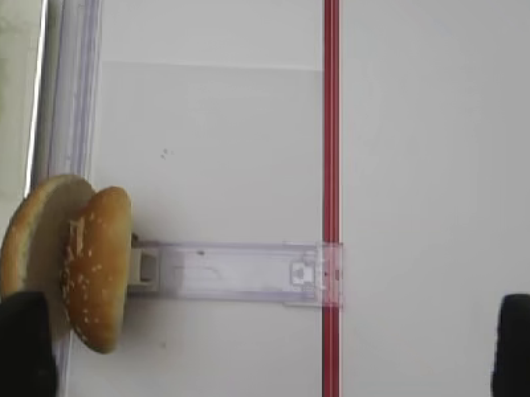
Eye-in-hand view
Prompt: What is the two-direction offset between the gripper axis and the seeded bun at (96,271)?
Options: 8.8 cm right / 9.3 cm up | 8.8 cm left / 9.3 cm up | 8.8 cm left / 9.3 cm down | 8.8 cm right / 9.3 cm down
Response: 8.8 cm left / 9.3 cm down

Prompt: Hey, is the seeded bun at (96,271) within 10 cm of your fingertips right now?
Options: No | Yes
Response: No

